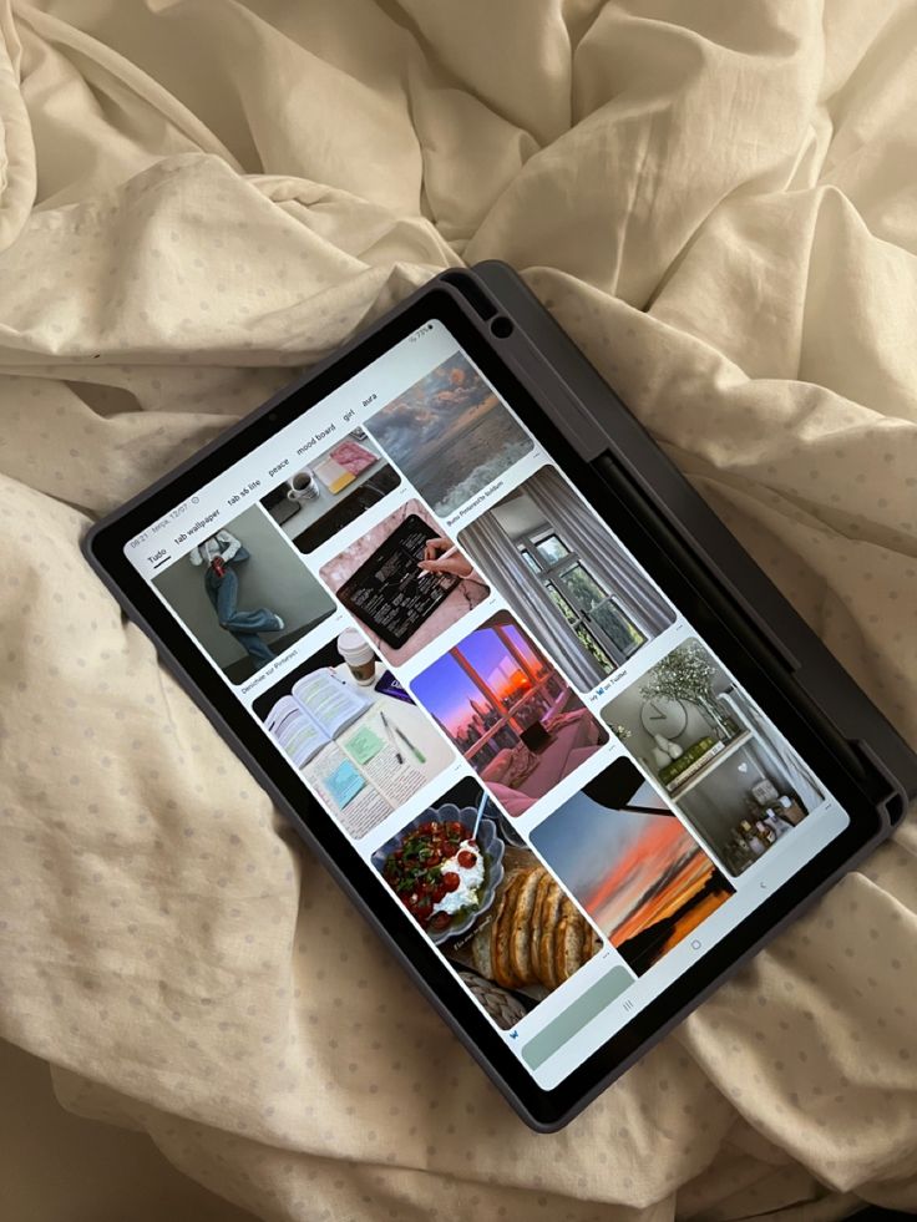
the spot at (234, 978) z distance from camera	57.5 cm
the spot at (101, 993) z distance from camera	57.2 cm
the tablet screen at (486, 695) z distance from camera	58.7 cm
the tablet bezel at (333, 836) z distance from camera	58.3 cm
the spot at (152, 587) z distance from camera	58.8 cm
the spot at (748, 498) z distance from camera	62.1 cm
